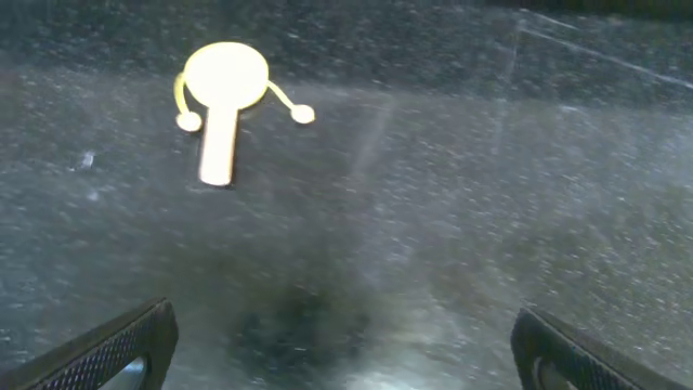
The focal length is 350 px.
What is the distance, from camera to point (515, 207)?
22.7 cm

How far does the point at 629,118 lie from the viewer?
0.26 meters

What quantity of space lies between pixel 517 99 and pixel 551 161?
2.00 inches

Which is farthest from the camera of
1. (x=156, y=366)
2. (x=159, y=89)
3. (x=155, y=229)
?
(x=159, y=89)

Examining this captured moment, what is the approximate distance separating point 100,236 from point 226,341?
0.10 metres

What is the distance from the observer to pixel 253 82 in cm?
23.0

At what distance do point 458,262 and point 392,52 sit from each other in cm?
15.1

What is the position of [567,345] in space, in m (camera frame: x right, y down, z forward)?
(0.046, 0.030, 0.073)

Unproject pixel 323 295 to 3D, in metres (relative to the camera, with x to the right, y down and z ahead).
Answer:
(-0.013, 0.054, 0.199)

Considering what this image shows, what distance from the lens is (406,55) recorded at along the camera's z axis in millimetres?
250

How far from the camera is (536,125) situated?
0.811 feet

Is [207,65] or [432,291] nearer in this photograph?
[432,291]

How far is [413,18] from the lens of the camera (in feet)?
0.85

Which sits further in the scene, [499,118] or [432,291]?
[499,118]

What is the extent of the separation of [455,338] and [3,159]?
0.936ft

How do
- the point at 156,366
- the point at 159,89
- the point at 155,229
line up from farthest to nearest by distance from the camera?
the point at 159,89, the point at 155,229, the point at 156,366

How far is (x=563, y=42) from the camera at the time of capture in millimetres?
271

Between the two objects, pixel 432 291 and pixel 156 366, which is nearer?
pixel 156 366

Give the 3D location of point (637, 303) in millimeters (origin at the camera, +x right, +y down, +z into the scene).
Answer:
(181, 65, 218)

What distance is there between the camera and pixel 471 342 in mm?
200

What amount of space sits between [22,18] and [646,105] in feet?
1.45

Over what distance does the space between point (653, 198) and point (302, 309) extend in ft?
0.81

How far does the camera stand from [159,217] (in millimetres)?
205
